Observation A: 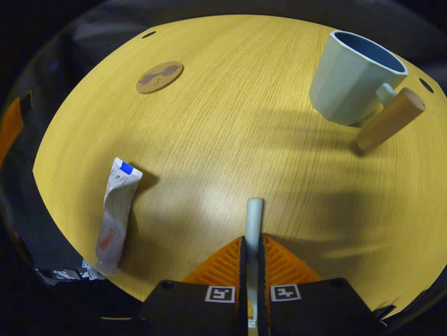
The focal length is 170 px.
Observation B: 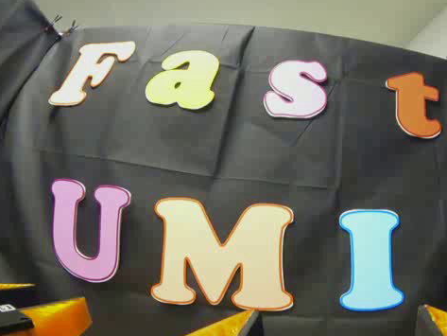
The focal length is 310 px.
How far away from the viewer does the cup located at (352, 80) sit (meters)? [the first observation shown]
0.090m
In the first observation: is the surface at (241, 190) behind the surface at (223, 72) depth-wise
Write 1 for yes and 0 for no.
0
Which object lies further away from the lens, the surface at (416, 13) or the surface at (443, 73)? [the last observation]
the surface at (416, 13)
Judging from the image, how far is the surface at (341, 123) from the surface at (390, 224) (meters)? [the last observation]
0.399m
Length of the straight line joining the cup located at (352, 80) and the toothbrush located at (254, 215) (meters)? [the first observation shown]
0.157m
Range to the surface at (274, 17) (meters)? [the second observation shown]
2.701m
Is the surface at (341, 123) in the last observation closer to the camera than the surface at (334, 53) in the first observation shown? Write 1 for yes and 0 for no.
0
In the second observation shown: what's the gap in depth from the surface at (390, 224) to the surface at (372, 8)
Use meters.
1.599m
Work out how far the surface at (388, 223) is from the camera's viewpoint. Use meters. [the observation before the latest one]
0.108m
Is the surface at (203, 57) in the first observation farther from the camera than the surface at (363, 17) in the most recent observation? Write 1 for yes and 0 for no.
0
